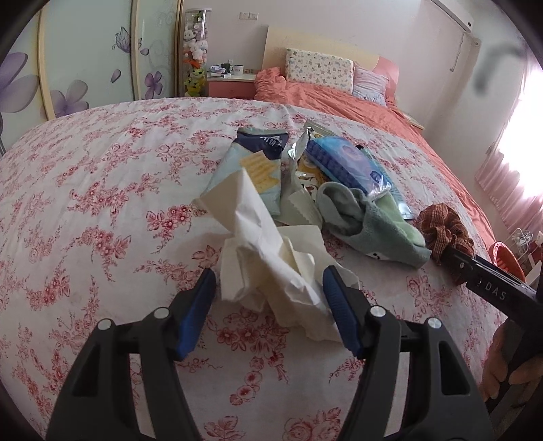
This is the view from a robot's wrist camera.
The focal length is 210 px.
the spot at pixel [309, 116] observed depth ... 32 centimeters
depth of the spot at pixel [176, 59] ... 143 centimeters
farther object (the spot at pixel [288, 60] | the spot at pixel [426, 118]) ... the spot at pixel [426, 118]
